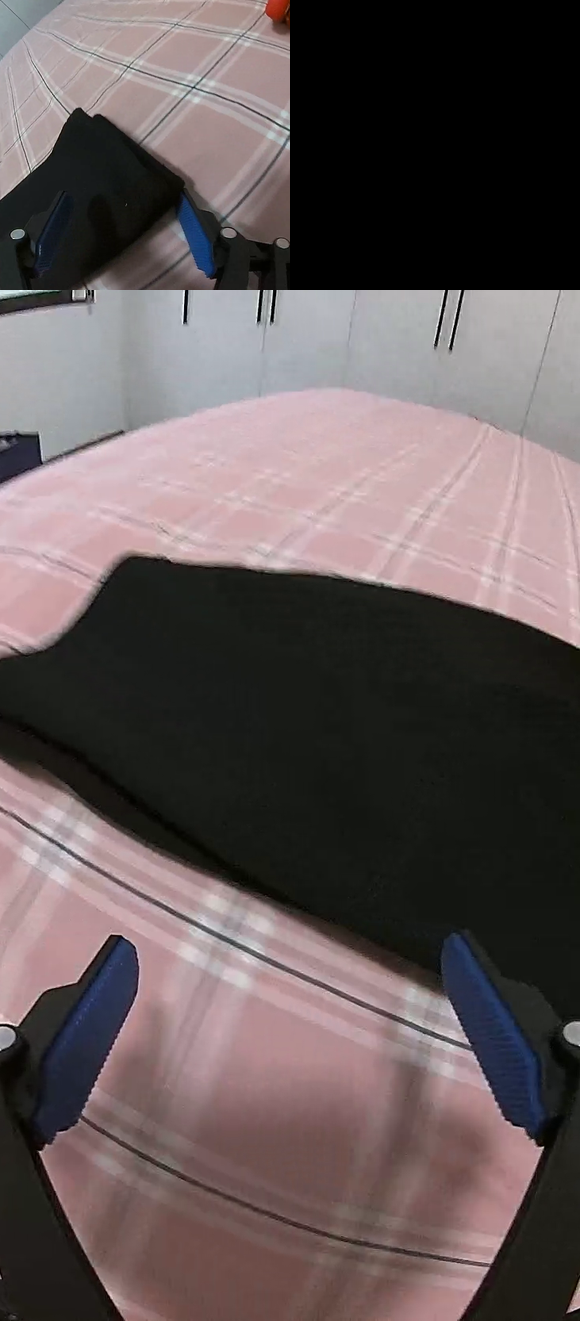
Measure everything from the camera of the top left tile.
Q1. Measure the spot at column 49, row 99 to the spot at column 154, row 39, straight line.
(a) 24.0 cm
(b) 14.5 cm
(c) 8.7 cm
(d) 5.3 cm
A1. b

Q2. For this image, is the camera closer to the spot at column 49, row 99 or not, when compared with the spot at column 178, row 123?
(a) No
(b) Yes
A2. a

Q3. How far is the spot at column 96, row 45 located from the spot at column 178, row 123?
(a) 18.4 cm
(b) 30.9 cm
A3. a

